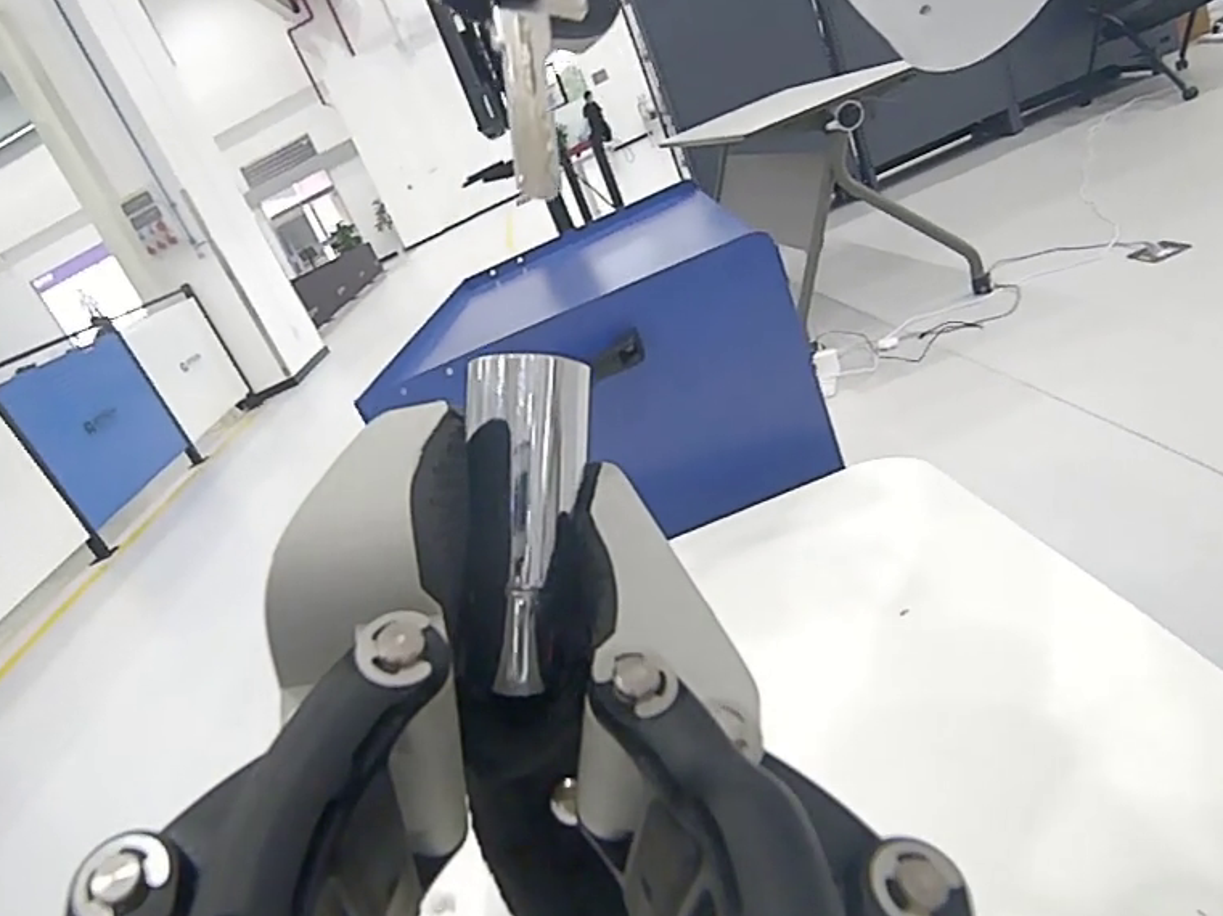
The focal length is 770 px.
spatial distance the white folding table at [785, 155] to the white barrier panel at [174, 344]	477.3 cm
